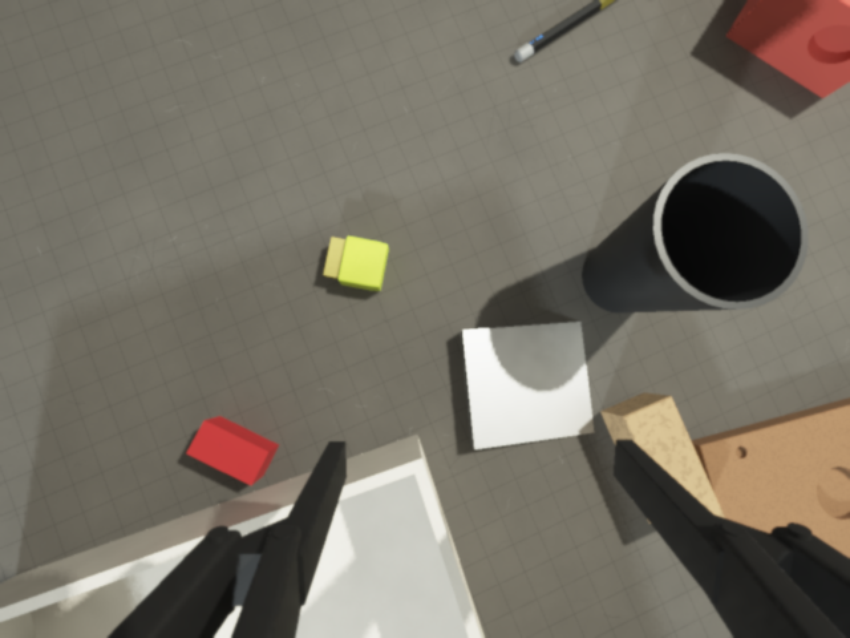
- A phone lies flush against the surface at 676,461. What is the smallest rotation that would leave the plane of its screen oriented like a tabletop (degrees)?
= 0
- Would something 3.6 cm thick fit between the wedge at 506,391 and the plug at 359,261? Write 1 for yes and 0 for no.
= 1
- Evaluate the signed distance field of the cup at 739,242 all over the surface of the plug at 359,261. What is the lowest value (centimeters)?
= 12.2
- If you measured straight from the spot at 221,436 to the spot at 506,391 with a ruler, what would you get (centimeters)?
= 16.3
